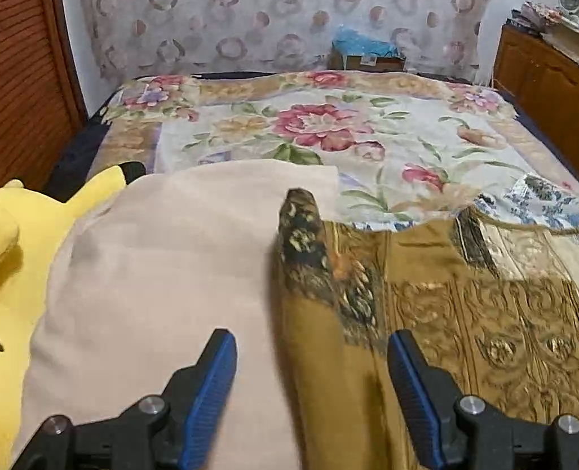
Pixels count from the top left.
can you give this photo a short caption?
gripper over fabrics on a bed
I'd like the distance from the camera to the spot at (297, 452). Answer in mm.
Approximately 103 mm.
What is the distance between the camera and the spot at (560, 53)? Answer in mm.
Approximately 1132 mm.
Tell me how far into the scene the beige pillow located at (164, 303) sits, measured from the camera. Answer in mm.
Approximately 143 mm.
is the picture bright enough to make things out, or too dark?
bright enough
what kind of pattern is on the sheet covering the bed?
pink flowers with green leaves
